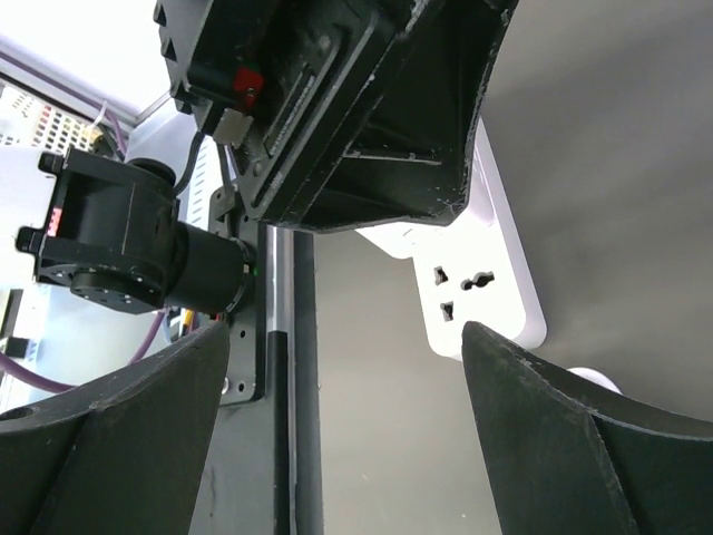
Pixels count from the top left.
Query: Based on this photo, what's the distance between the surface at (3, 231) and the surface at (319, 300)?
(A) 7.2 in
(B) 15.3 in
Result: A
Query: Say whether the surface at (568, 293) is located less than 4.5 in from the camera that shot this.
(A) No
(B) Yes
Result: A
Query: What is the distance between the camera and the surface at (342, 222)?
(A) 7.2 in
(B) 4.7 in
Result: B
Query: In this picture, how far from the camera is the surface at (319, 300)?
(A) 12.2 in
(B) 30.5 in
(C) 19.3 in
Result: A
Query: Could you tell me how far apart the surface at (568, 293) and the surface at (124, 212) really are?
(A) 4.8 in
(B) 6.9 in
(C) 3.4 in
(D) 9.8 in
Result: D
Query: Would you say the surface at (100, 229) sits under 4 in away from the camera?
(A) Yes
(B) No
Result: B
